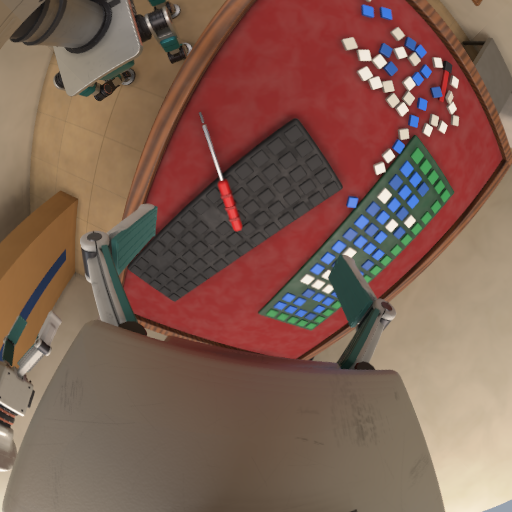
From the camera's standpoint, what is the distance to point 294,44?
1.021 feet

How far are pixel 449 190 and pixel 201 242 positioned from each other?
0.740 metres

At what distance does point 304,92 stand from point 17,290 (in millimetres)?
1535

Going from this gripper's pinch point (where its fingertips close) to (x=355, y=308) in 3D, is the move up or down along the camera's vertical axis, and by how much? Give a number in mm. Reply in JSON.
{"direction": "down", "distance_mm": 44}

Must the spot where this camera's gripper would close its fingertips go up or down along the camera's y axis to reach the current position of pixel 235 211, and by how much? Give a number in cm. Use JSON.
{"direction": "up", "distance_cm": 9.0}

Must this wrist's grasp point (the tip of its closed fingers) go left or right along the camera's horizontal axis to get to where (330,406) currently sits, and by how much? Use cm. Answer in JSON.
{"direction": "right", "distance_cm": 2.4}

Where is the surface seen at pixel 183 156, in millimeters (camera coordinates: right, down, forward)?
(-160, -220, 458)

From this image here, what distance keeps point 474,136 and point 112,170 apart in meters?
1.697

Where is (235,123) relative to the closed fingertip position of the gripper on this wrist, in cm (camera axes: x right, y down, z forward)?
(-3.7, -26.5, 24.8)

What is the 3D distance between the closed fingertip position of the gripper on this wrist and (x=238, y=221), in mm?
356

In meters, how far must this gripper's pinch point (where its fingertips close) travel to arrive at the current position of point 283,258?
0.486

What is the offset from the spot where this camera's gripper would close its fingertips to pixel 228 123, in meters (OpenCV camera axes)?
(-0.051, -0.265, 0.247)

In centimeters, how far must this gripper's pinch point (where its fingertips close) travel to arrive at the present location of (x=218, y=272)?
51.8

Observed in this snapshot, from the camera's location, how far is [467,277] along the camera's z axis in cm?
130.0

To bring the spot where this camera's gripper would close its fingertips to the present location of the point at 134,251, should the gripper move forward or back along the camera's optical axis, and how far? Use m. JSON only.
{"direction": "back", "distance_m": 0.039}

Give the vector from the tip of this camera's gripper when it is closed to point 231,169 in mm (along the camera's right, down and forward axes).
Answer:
(-46, -174, 290)

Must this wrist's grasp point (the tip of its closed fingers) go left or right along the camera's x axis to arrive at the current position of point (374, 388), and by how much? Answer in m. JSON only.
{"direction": "right", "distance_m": 0.039}

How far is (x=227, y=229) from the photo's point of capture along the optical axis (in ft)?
1.799

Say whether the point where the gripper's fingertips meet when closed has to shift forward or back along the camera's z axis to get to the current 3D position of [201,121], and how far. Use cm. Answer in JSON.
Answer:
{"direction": "forward", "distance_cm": 21.2}

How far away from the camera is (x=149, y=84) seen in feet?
2.816
